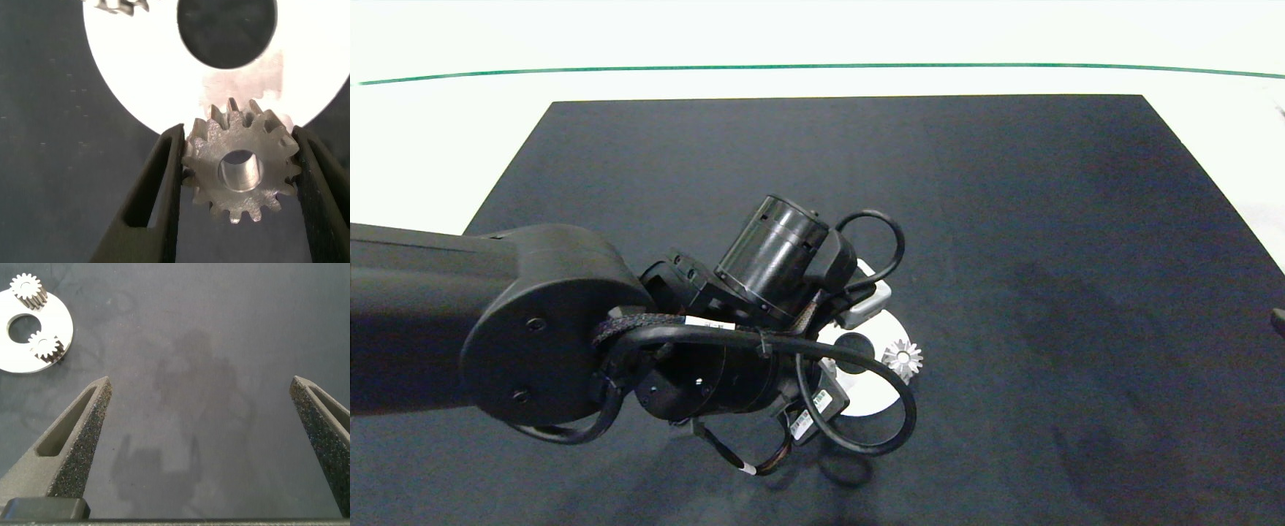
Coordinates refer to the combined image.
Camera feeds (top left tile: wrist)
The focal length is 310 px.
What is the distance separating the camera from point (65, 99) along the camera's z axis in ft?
0.573

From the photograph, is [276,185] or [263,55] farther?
[263,55]

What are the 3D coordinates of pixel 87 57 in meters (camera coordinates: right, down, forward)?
(-0.045, -0.038, 0.168)

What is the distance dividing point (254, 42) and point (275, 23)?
0.014m

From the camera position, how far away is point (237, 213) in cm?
10.9

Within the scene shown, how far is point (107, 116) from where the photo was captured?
175mm

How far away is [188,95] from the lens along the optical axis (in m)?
0.163

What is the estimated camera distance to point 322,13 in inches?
5.85

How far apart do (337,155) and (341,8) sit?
79 mm

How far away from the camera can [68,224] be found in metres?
0.194

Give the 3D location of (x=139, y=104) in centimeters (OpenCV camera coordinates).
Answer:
(-1.8, -1.4, 16.6)

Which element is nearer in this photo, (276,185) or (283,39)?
(276,185)

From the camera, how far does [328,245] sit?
76 mm

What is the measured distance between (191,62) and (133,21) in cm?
3.4

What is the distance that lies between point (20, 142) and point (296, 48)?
0.159 m

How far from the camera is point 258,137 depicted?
10.0 centimetres
